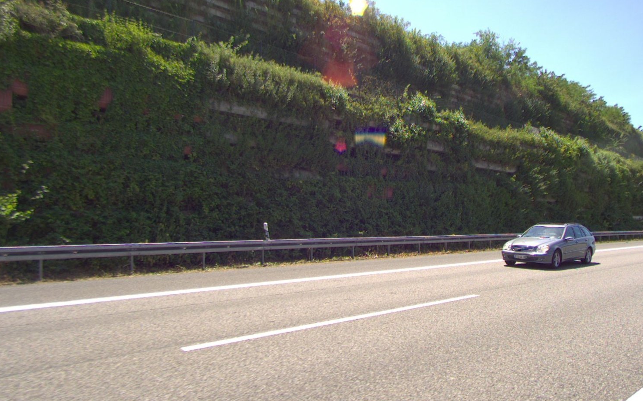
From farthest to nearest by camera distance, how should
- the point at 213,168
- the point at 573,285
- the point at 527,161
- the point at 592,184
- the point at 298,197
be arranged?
the point at 592,184 > the point at 527,161 > the point at 298,197 > the point at 213,168 > the point at 573,285

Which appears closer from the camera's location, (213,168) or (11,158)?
(11,158)

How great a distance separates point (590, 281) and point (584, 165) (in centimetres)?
3367

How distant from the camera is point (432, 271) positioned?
1202 centimetres

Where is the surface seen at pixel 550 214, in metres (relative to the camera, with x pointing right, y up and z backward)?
(17.57, -1.05, -32.25)

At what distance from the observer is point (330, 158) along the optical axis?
19927 millimetres

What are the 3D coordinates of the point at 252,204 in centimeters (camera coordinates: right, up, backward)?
(-262, -15, -1675)

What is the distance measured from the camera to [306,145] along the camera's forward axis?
19.2 meters

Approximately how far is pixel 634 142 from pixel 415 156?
6018 centimetres

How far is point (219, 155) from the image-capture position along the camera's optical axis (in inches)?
656

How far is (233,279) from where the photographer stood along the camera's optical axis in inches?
404

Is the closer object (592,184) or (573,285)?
(573,285)

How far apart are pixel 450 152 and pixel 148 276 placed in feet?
65.1

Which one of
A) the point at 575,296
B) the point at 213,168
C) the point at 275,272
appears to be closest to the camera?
the point at 575,296

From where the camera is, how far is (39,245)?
12.0 m

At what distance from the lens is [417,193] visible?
918 inches

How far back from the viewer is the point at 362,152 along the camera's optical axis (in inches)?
872

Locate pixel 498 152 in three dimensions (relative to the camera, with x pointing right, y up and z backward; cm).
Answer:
(1227, 316, -2945)

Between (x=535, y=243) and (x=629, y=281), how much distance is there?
12.1 ft

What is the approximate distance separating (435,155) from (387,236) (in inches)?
374

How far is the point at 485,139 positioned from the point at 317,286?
2334cm

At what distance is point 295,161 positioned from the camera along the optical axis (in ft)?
63.4

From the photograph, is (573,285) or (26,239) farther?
(26,239)
